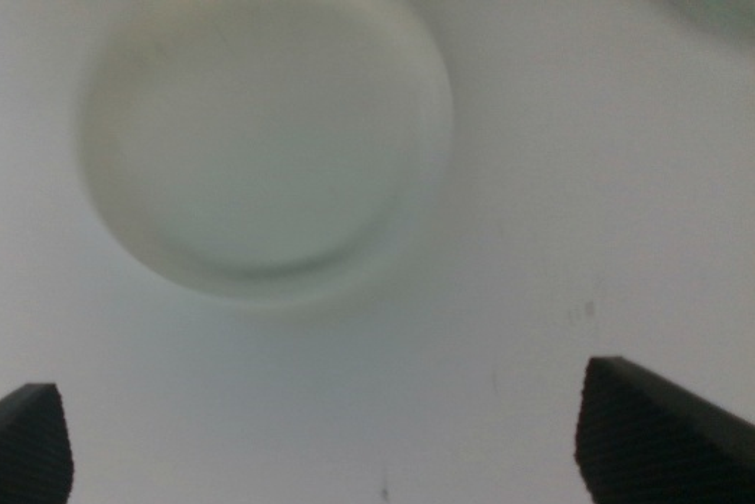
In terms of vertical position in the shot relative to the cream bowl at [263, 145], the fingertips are further down.
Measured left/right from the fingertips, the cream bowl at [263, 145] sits 1.9 cm to the left.
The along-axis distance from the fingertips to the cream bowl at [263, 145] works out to 23.8 cm.
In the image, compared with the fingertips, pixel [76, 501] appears lower.
